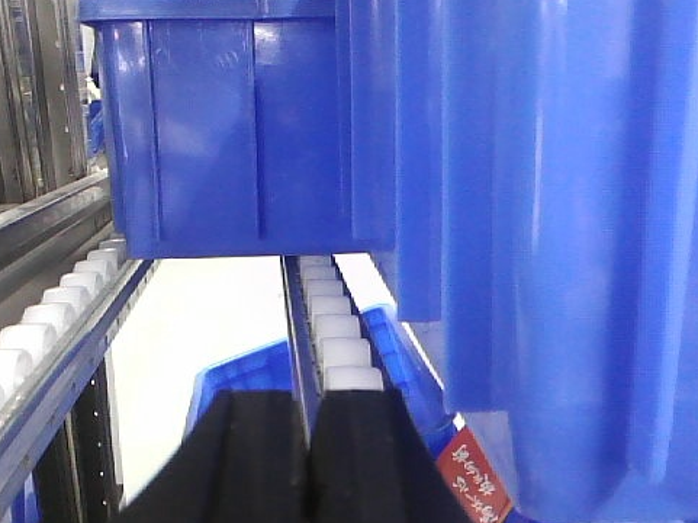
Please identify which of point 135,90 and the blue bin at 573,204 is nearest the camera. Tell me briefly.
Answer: That's the blue bin at 573,204.
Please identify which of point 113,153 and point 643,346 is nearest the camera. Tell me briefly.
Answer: That's point 643,346.
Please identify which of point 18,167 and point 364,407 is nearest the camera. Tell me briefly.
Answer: That's point 364,407.
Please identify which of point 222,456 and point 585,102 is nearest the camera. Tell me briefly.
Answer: That's point 222,456.
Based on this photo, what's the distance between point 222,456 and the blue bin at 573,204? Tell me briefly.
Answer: They're about 10.8 cm apart.
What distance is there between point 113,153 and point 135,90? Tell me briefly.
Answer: About 5.2 cm.
